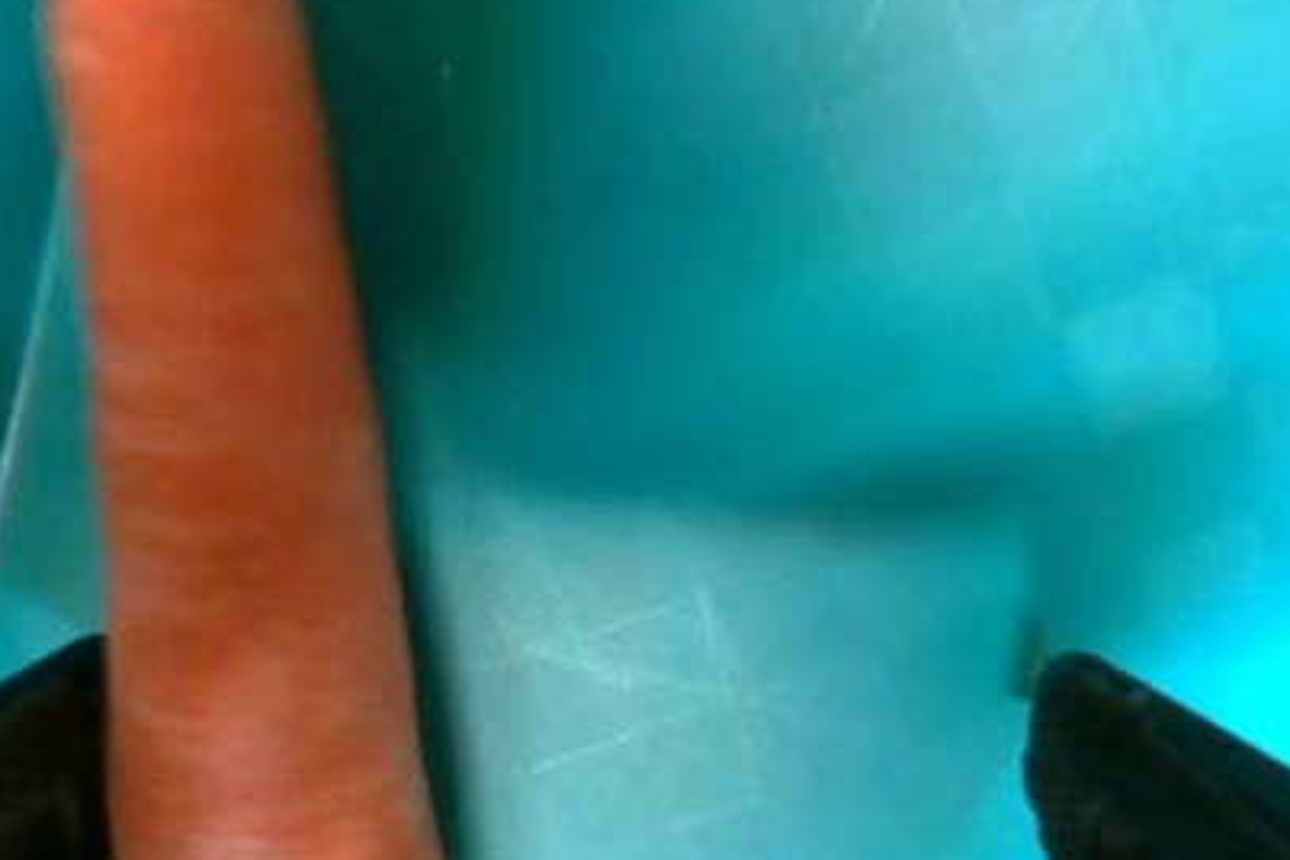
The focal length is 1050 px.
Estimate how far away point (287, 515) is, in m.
0.076
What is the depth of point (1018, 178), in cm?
8.6
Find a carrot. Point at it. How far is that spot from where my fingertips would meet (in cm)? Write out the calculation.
Where the fingertips would meet: at (580, 695), depth ~ 9.5 cm
Carrot: at (271, 803), depth ~ 7.7 cm
Ahead = object depth - fingertip depth = 7.7 - 9.5 = -1.8 cm
Right of the fingertips ~ -2.3 cm
Down from the fingertips ~ 0.2 cm
Straight-line distance = sqrt(ahead**2 + right**2 + down**2) = sqrt((-1.8)**2 + (-2.3)**2 + 0.2**2) = 2.9 cm
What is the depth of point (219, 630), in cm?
7.5
